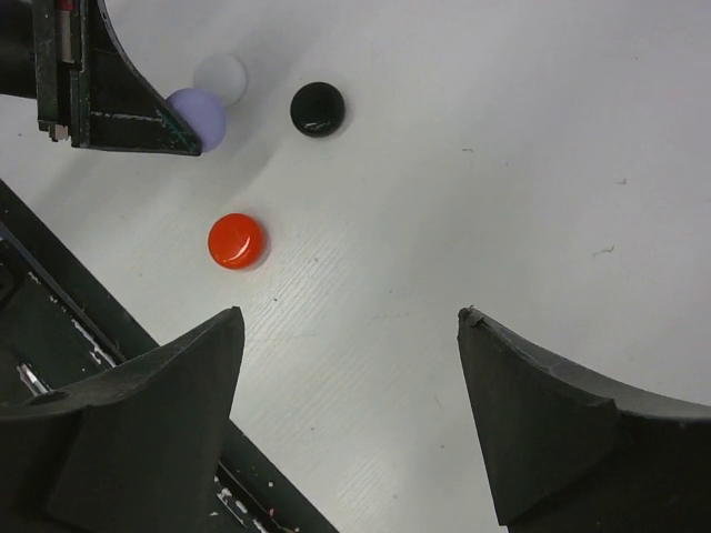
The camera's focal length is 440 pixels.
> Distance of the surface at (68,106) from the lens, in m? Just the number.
0.272
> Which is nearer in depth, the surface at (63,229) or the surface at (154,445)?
surface at (154,445)
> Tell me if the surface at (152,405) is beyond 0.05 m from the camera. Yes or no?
yes
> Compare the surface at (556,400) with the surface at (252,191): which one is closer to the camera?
surface at (556,400)
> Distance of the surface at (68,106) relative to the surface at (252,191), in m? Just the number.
0.153
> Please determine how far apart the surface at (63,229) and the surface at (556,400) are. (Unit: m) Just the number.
0.469
